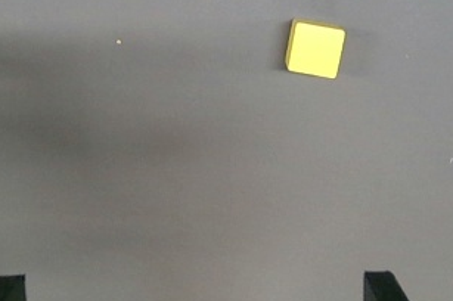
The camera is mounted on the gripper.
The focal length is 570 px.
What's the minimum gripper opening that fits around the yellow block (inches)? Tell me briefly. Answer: A gripper closing on the yellow block needs an opening of about 2.1 inches.
